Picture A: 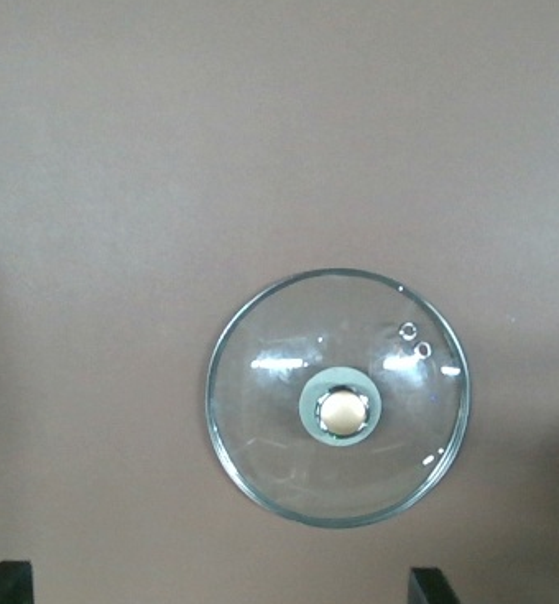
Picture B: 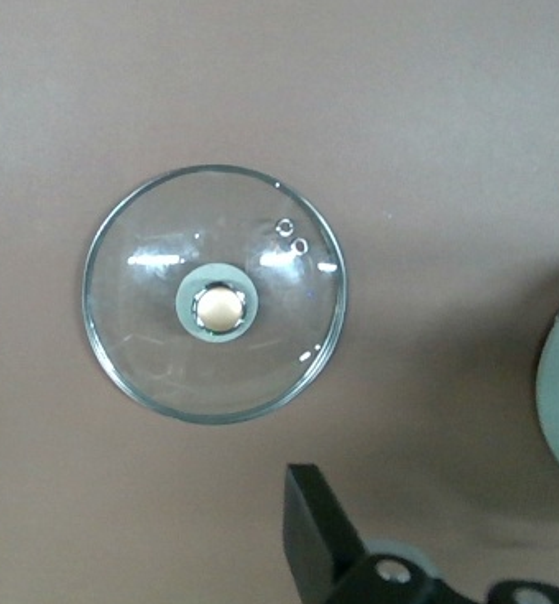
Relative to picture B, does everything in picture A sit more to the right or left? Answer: right
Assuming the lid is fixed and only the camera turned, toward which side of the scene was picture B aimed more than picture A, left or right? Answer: right
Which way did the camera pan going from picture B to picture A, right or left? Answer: left
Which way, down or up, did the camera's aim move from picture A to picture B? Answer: down
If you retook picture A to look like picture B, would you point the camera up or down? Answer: down
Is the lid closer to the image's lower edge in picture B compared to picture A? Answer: no
